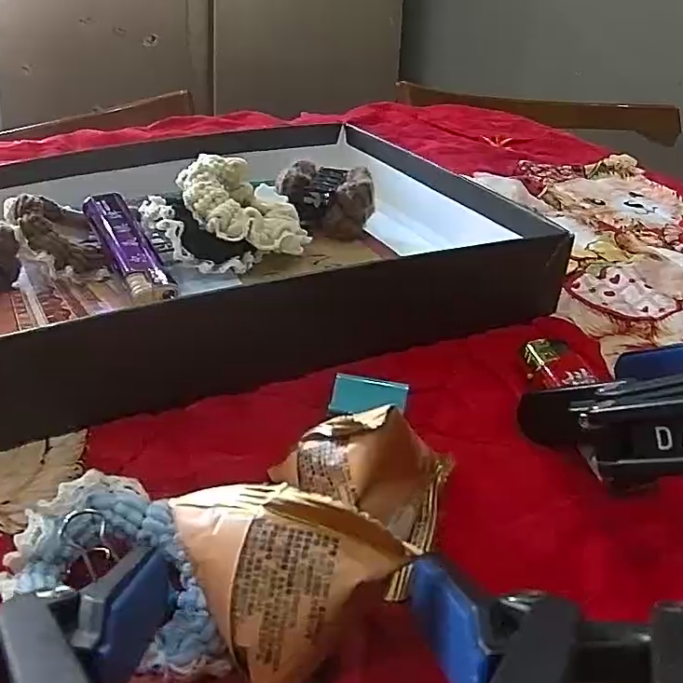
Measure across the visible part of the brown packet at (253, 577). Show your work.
Actual size ≈ 4.4 cm
Endpoints: (175, 523), (340, 638)
Size in the image = √((340 − 175)² + (638 − 523)²) = 201 px
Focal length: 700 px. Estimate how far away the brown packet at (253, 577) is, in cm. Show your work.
Depth = focal length × actual size ÷ size in the image = 700 × 4.4 ÷ 201 = 15.3 cm
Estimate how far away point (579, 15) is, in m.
1.092
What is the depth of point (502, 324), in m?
0.297
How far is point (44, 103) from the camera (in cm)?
122.2
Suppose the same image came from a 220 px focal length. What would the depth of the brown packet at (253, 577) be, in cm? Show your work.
Depth = focal length × actual size ÷ size in the image = 220 × 4.4 ÷ 201 = 4.8 cm
